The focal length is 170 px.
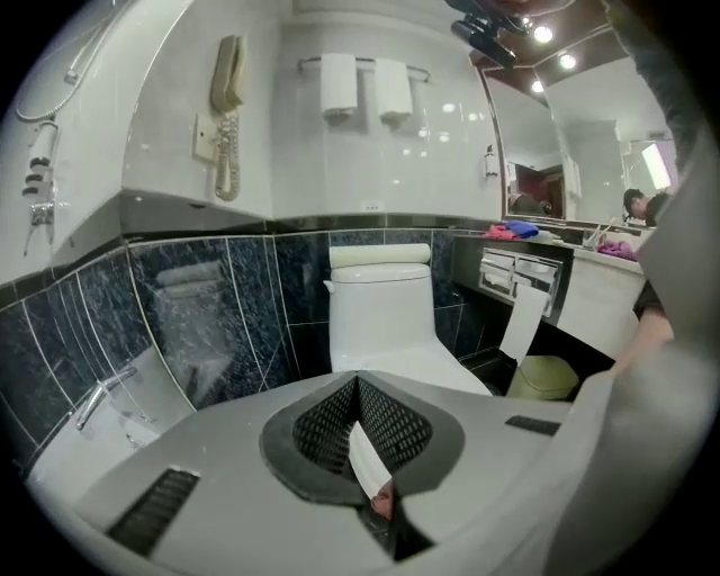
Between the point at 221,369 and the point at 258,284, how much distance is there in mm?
279

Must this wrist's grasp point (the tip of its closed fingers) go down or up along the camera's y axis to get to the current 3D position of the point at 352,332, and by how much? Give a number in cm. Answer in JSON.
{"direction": "down", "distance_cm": 11.0}

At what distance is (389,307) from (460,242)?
479 mm

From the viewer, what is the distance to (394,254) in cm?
65.7

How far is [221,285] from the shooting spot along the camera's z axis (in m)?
0.291

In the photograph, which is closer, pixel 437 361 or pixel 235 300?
pixel 235 300

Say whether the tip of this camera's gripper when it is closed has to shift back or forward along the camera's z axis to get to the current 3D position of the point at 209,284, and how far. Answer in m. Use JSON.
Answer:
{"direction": "forward", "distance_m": 0.146}

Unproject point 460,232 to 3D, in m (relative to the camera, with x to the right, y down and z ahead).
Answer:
(0.510, -0.261, 0.738)

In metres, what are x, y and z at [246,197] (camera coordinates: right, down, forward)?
(-0.305, -0.246, 0.396)

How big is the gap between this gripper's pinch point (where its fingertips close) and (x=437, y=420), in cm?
6.3

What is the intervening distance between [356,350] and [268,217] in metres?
0.585

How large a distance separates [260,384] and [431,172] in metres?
1.010

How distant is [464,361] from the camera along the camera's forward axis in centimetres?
97.6

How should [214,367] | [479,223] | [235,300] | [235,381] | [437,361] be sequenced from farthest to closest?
[479,223], [437,361], [235,300], [235,381], [214,367]

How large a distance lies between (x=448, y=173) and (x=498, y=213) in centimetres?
39.0

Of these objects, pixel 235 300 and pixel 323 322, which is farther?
pixel 323 322

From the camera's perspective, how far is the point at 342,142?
1.838ft

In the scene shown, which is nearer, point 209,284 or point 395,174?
point 209,284

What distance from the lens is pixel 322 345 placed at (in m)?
0.805

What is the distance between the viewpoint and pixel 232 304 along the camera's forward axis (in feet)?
1.078

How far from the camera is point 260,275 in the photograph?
49.5cm

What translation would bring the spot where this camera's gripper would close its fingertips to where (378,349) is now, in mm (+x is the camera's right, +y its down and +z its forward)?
(71, 175, 474)

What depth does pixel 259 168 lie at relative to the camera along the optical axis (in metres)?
0.459

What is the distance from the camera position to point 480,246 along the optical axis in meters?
0.587

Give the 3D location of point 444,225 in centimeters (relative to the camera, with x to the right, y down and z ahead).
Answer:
(41.2, -28.0, 71.8)

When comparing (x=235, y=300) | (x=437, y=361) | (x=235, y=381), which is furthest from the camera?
(x=437, y=361)

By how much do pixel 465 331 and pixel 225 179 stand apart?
1235 millimetres
